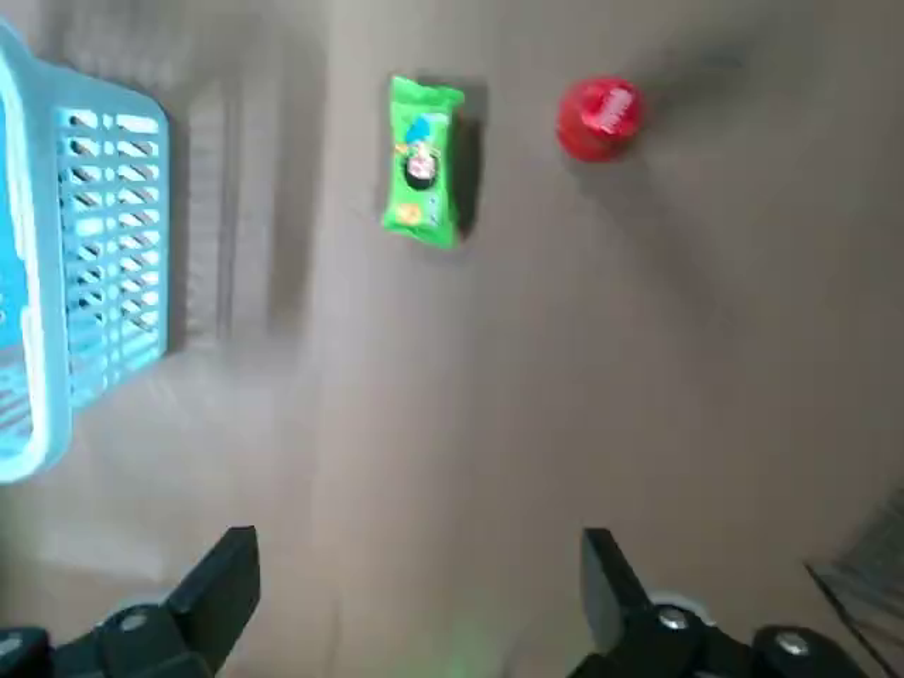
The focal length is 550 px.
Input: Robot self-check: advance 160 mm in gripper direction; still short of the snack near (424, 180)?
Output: yes
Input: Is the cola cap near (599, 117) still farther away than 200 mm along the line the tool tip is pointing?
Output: no
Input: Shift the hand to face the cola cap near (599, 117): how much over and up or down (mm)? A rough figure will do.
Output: right 80; up 151
